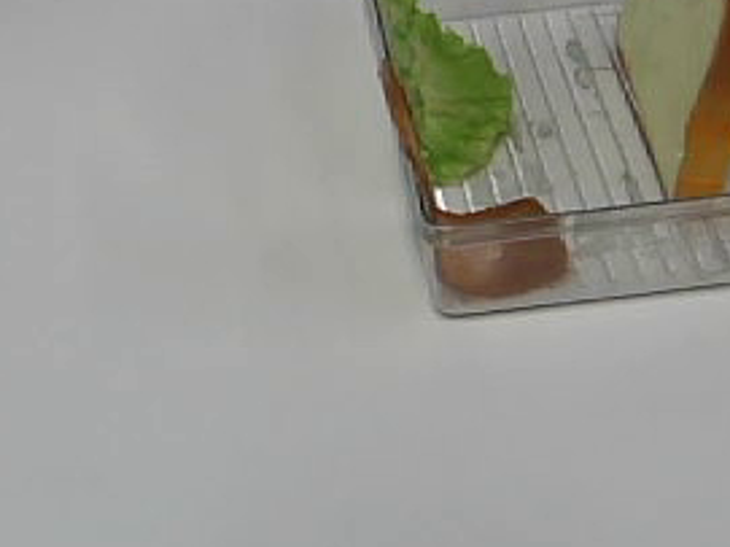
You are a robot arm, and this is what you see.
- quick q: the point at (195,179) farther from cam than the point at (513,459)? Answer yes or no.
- yes
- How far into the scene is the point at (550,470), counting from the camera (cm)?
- about 42.8 cm
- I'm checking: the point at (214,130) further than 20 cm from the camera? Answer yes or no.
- yes
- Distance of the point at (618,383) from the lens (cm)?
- about 45.3 cm
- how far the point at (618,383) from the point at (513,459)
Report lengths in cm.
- about 4.9 cm
